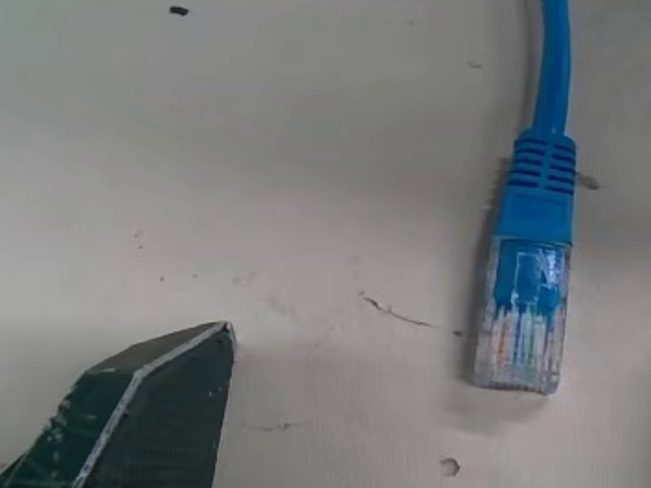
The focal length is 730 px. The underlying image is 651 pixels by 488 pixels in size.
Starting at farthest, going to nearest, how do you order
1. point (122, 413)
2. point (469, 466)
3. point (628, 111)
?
1. point (628, 111)
2. point (469, 466)
3. point (122, 413)

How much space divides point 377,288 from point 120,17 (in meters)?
0.076

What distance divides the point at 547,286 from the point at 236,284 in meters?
0.046

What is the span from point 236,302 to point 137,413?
0.125ft

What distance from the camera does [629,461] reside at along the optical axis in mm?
90

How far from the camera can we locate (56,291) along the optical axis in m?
0.114

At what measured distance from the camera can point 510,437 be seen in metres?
0.094

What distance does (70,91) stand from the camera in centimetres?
13.5

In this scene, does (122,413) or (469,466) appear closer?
(122,413)

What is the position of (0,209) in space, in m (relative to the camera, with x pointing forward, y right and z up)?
(0.123, -0.051, 0.005)

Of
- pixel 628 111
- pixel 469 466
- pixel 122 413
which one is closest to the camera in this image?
pixel 122 413

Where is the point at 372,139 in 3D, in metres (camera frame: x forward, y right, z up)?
(0.121, 0.008, 0.017)

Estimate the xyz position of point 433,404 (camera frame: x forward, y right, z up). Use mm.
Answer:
(98, 15, -22)

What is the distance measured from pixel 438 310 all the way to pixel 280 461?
31 mm

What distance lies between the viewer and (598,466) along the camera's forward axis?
0.295ft

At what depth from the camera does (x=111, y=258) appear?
0.116 meters

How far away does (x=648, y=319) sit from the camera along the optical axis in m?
0.099

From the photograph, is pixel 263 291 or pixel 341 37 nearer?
pixel 263 291

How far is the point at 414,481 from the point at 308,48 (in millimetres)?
79

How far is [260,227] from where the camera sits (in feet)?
0.378

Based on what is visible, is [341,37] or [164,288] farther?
[341,37]

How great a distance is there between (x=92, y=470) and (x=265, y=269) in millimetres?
51

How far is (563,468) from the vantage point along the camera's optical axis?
91 mm
